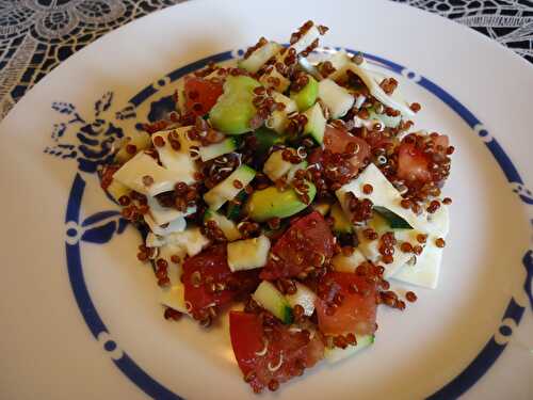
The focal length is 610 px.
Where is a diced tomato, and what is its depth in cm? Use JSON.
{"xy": [271, 350], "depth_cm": 17.3}
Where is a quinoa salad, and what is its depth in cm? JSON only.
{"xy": [286, 204], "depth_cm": 18.0}
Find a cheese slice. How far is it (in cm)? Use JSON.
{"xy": [380, 195], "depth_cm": 19.0}
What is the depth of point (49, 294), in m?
0.182
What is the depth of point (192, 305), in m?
0.181
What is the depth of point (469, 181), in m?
0.211
